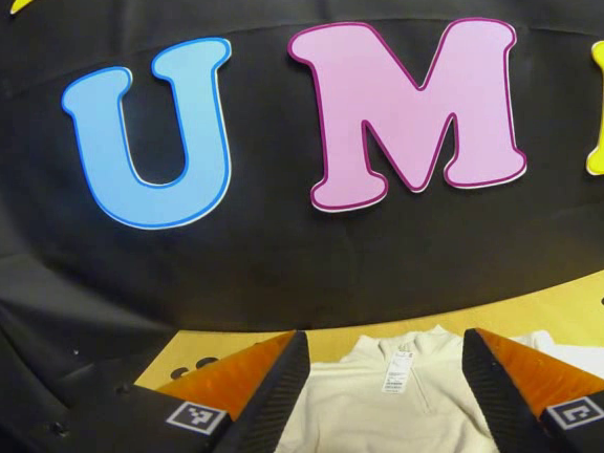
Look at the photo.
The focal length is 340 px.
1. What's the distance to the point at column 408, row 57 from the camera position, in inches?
16.1 in
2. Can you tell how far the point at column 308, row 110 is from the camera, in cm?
45.9 cm
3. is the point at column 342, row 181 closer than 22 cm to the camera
no
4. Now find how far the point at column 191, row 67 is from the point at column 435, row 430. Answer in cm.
67.7 cm
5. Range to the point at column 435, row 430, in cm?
34.1 cm
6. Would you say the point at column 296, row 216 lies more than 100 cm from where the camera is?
no
